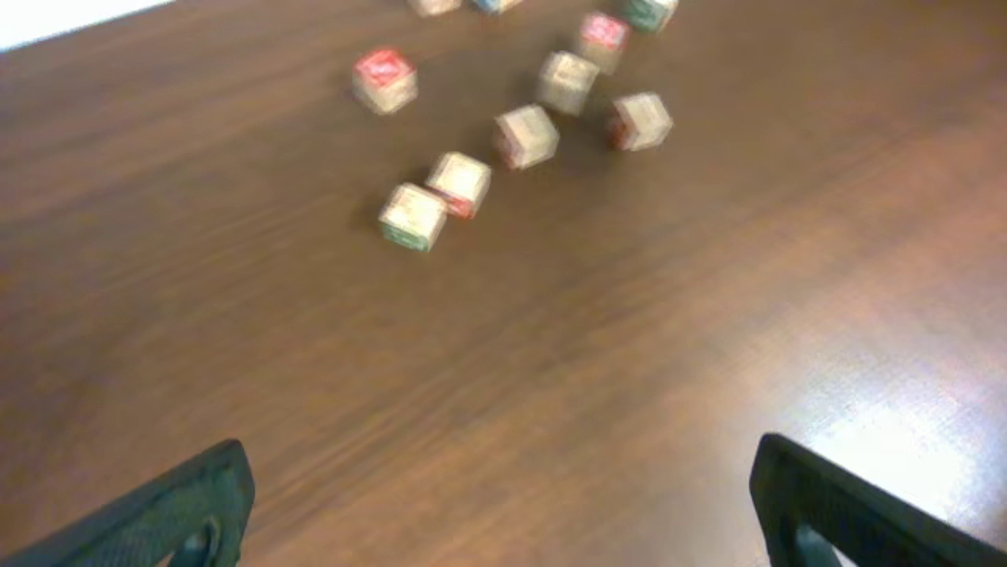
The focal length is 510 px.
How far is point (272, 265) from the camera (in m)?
0.354
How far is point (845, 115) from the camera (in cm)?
45.9
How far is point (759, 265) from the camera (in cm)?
39.6
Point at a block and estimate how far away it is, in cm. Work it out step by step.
Pixel: (526, 131)
Edges: (497, 148), (552, 125)
Apparent span = √((552 − 497)² + (148 − 125)²) = 60 px
True span ≈ 4.7 cm
Depth = focal length × true span / apparent span = 510 × 4.7 / 60 = 40.0 cm
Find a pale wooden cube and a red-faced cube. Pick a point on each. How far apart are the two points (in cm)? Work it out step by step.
Pale wooden cube: pixel (460, 178), depth ≈ 35.9 cm
Red-faced cube: pixel (603, 30), depth ≈ 41.9 cm
Difference in the image plane ≈ 17.6 cm
Depth difference = 41.9 − 35.9 = 6.0 cm
Straight-line distance = √(difference in the image plane² + depth difference²) = √(17.6² + 6.0²) = 18.6 cm
